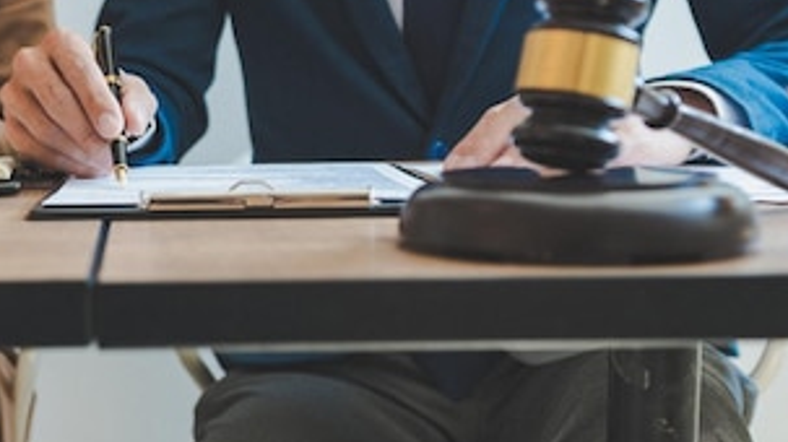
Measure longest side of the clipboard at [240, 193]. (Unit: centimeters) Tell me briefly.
It measures roughly 26 centimetres.
